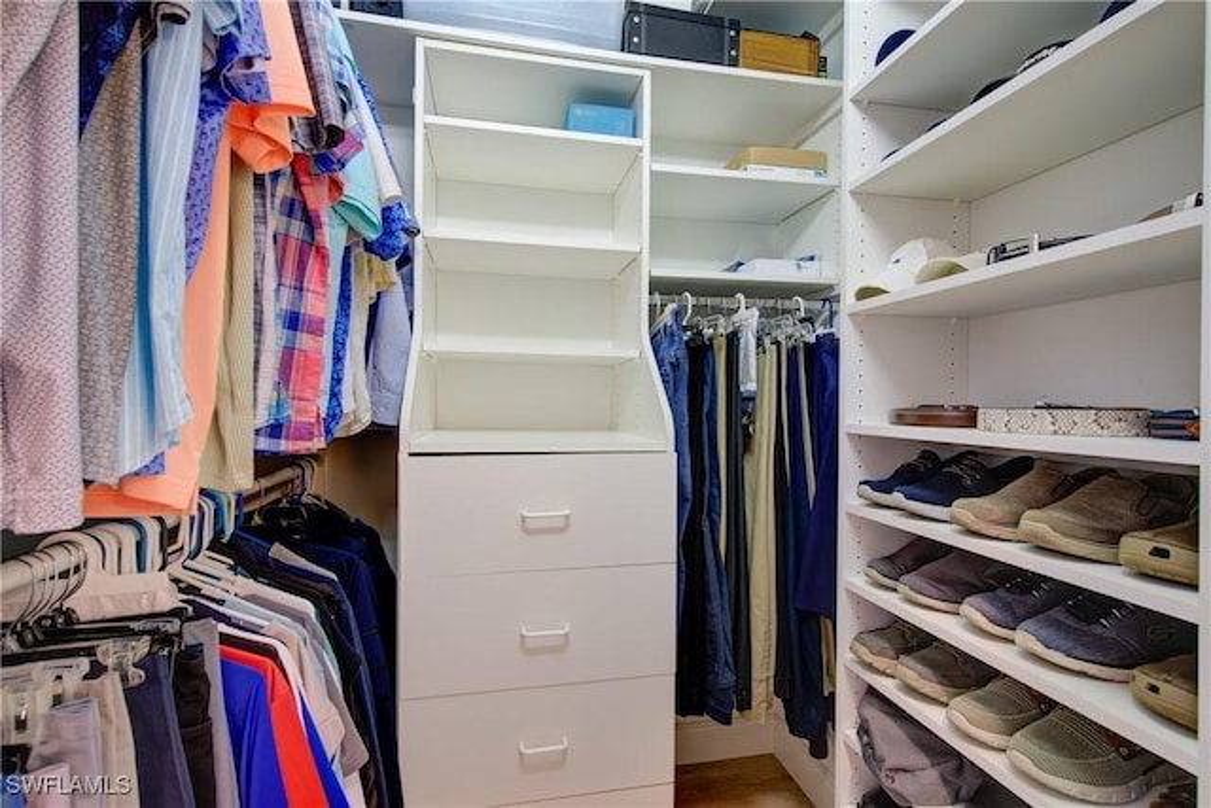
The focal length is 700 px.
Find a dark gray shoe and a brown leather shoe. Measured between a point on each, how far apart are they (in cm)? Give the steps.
Dark gray shoe: pixel (1104, 636), depth ≈ 102.3 cm
Brown leather shoe: pixel (1109, 513), depth ≈ 103.7 cm
Gap across the image ≈ 18.0 cm
Depth gap = 103.7 - 102.3 = 1.4 cm
Distance = √(gap across the image² + depth gap²) = √(18.0² + 1.4²) = 18.1 cm
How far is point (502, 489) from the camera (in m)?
1.472
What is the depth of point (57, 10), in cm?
62.3
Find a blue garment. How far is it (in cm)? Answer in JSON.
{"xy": [803, 623], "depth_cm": 166.5}
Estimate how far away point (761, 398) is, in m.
1.721
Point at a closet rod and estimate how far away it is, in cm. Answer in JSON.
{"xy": [737, 303], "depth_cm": 194.9}
